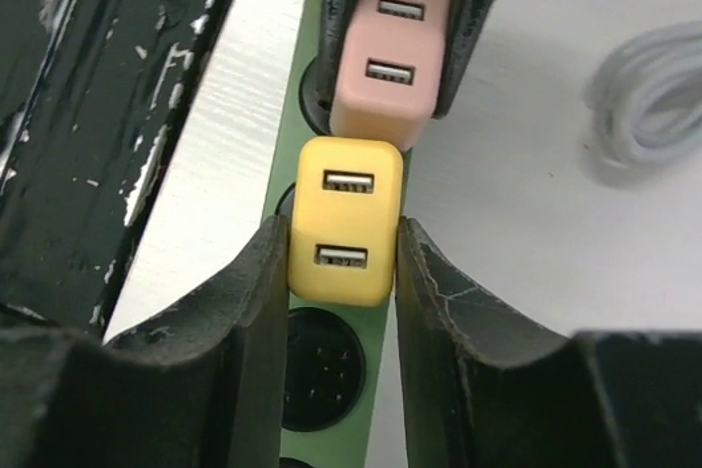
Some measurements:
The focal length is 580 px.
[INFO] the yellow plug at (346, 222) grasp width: 2.4 centimetres
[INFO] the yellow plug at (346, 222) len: 3.9 centimetres
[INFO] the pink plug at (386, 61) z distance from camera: 14.6 centimetres
